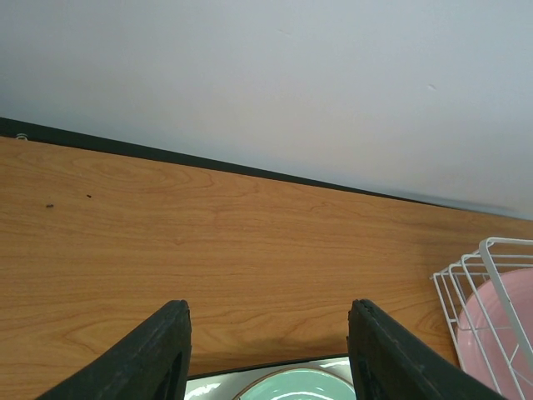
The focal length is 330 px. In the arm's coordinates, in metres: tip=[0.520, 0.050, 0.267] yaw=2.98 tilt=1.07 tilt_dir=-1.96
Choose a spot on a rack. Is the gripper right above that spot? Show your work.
Rack: at (489, 266)
Going straight down, the gripper lands at: (161, 384)
Error right in the image ≈ 0.331 m
Error up in the image ≈ 0.121 m
Image right, in the arm's axes = (cos(yaw), sin(yaw)) = (cos(2.98), sin(2.98)) = (-0.987, 0.161)
Image up, in the arm's axes = (-sin(yaw), cos(yaw)) = (-0.161, -0.987)
Move = error right × image right + error up × image up = 0.331 × (-0.987, 0.161) + 0.121 × (-0.161, -0.987) = (-0.346, -0.066) m
New position = tip + move = (0.520, 0.050) + (-0.346, -0.066) = (0.174, -0.016) m
Distance to move = √((-0.346)² + (-0.066)²) = 0.352 m
Lined up (within 0.02 m)? 0.352 ≥ 0.02, so no
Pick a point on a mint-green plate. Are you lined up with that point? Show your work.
Mint-green plate: at (298, 383)
Going straight down, the gripper lands at: (161, 384)
Error right in the image ≈ 0.121 m
Error up in the image ≈ 0.003 m
Image right, in the arm's axes = (cos(yaw), sin(yaw)) = (cos(2.98), sin(2.98)) = (-0.987, 0.161)
Image up, in the arm's axes = (-sin(yaw), cos(yaw)) = (-0.161, -0.987)
Move = error right × image right + error up × image up = 0.121 × (-0.987, 0.161) + 0.003 × (-0.161, -0.987) = (-0.120, 0.017) m
New position = tip + move = (0.520, 0.050) + (-0.120, 0.017) = (0.400, 0.067) m
Distance to move = √((-0.120)² + 0.017²) = 0.121 m
Lined up (within 0.02 m)? 0.121 ≥ 0.02, so no
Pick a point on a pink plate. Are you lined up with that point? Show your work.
Pink plate: at (517, 281)
Going straight down, the gripper lands at: (161, 384)
Error right in the image ≈ 0.378 m
Error up in the image ≈ 0.111 m
Image right, in the arm's axes = (cos(yaw), sin(yaw)) = (cos(2.98), sin(2.98)) = (-0.987, 0.161)
Image up, in the arm's axes = (-sin(yaw), cos(yaw)) = (-0.161, -0.987)
Move = error right × image right + error up × image up = 0.378 × (-0.987, 0.161) + 0.111 × (-0.161, -0.987) = (-0.391, -0.049) m
New position = tip + move = (0.520, 0.050) + (-0.391, -0.049) = (0.129, 0.001) m
Distance to move = √((-0.391)² + (-0.049)²) = 0.394 m
Lined up (within 0.02 m)? 0.394 ≥ 0.02, so no
